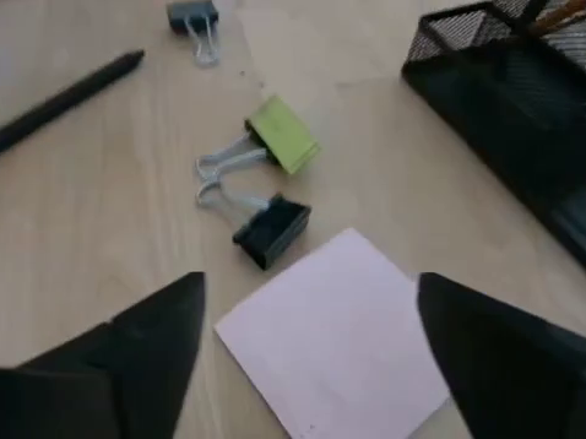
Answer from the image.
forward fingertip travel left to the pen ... 0.125m
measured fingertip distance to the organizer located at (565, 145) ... 0.178m
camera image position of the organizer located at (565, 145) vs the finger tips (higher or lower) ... higher
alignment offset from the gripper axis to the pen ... left: 0.145m, up: 0.032m
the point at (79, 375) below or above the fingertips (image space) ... below
